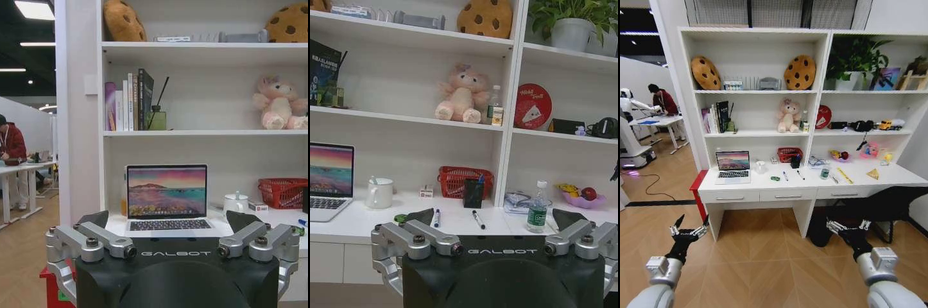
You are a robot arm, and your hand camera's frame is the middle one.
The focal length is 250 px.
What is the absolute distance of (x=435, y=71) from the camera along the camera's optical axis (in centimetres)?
123.5

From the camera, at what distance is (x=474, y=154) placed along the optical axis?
51.17 inches

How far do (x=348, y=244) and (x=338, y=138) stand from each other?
2.254 feet

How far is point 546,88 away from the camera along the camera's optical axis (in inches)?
49.79

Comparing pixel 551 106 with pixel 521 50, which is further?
pixel 551 106

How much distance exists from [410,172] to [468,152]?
313 millimetres

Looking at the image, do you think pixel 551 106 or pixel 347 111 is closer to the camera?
pixel 347 111

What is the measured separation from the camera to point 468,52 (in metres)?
1.18

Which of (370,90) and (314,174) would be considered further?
(370,90)

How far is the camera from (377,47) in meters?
1.21

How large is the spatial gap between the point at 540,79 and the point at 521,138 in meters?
0.32

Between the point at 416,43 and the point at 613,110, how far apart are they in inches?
41.86

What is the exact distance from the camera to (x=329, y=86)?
111.0cm

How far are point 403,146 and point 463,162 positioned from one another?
1.026 ft

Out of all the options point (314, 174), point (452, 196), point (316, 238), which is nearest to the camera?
point (316, 238)

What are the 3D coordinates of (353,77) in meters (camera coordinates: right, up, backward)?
(-0.521, 0.364, -1.227)

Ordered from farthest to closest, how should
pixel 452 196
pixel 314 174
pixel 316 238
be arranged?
1. pixel 452 196
2. pixel 314 174
3. pixel 316 238

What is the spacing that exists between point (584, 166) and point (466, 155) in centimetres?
64.6

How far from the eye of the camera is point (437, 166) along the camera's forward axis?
1.30 m

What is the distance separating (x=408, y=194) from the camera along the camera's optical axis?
1151 millimetres

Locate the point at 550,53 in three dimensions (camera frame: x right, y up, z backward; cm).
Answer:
(36.5, 42.5, -102.9)

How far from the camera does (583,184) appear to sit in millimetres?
1344

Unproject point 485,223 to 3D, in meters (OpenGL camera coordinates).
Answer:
(0.078, -0.251, -0.899)
